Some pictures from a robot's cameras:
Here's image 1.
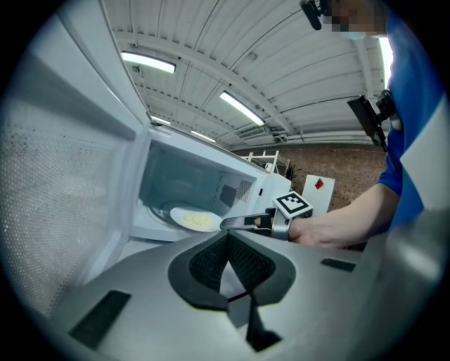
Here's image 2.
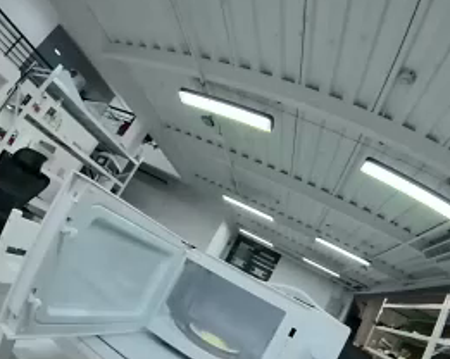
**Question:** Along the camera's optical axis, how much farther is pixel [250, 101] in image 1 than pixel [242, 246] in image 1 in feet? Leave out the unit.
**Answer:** 6.6

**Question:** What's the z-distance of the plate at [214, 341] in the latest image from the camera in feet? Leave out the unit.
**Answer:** 1.9

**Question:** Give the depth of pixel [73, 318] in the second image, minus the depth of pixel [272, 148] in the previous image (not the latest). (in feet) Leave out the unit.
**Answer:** -9.2

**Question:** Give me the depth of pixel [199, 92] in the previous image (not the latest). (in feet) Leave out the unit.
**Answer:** 7.3

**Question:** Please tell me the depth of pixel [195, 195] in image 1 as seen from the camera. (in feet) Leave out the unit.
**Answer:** 1.6

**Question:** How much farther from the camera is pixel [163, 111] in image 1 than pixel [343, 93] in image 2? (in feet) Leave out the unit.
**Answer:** 3.5

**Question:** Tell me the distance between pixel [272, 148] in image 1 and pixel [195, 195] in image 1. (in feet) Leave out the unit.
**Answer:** 10.9

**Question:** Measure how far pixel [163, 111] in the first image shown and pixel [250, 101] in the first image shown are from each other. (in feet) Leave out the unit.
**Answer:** 10.7

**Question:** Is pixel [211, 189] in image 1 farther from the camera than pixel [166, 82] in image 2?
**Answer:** No

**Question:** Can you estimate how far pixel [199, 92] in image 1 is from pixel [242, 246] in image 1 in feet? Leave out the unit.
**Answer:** 10.5

